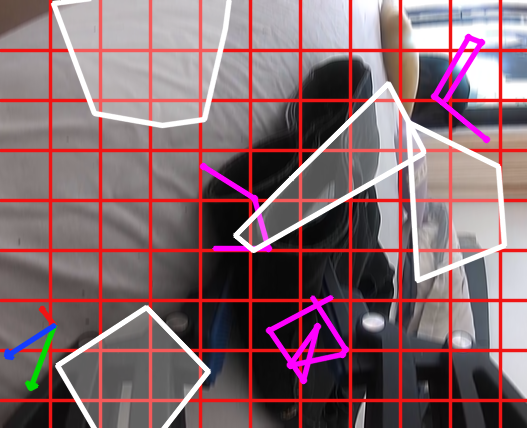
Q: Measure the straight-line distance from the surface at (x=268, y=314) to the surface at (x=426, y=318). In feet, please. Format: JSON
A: {"result_ft": 4.5}
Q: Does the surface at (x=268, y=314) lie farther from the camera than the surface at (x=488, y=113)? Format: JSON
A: {"result": false}
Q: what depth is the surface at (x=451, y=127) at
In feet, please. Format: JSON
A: {"result_ft": 7.0}
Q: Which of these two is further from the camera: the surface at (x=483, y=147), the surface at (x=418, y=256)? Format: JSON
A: {"result": "surface at (x=483, y=147)"}
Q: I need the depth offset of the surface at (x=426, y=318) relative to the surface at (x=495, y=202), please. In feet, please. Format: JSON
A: {"result_ft": -4.3}
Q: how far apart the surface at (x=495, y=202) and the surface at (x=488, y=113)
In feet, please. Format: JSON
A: {"result_ft": 3.2}
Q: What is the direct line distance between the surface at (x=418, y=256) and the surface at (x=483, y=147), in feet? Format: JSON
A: {"result_ft": 5.7}
